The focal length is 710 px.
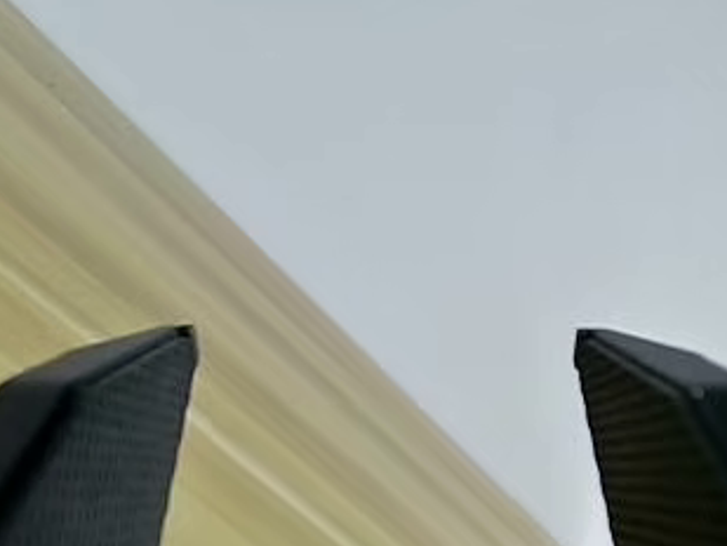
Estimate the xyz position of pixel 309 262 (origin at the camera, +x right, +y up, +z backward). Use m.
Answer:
(-0.050, 0.010, -0.661)

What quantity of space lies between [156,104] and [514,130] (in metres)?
0.308

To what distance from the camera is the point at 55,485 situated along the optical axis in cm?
6.5

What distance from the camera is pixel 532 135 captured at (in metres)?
0.639

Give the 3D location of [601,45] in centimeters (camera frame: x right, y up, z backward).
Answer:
(20.4, 19.5, -60.6)

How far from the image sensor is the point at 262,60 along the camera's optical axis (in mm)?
571

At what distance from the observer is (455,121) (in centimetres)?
62.2

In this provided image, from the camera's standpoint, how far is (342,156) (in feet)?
2.034

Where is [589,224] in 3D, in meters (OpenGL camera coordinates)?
(0.222, 0.047, -0.695)

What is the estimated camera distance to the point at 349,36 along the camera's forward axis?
0.574 metres

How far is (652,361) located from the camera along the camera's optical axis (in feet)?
0.260

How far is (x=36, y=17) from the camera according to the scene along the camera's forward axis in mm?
527

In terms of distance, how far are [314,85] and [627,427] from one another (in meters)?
0.538

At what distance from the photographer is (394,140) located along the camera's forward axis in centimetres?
62.1
